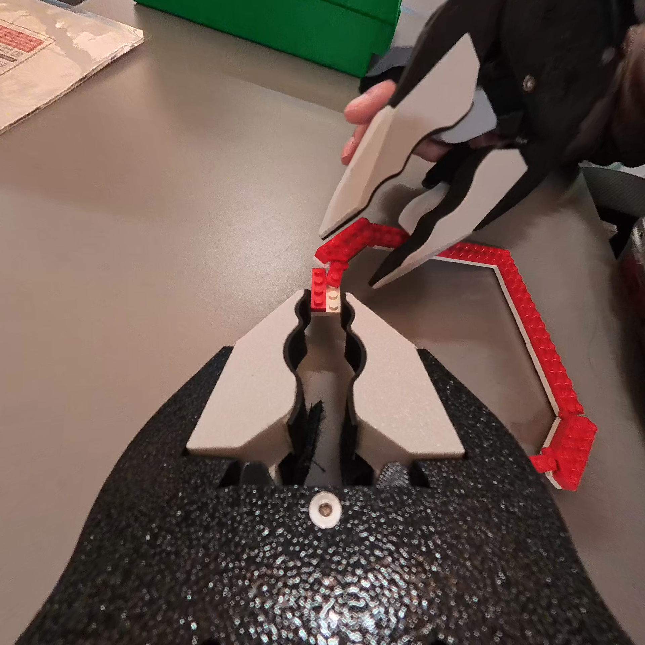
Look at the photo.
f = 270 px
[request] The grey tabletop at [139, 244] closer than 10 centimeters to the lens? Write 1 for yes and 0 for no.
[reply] 0
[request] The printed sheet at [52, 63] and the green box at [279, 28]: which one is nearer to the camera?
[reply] The printed sheet is closest.
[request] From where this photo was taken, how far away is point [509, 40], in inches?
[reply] Estimated at 4.6 inches.
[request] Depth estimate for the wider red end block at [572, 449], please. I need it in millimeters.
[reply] 150 millimeters.
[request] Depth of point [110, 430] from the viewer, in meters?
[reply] Close to 0.126 meters.
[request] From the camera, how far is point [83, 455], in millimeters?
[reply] Somewhere near 120 millimeters.
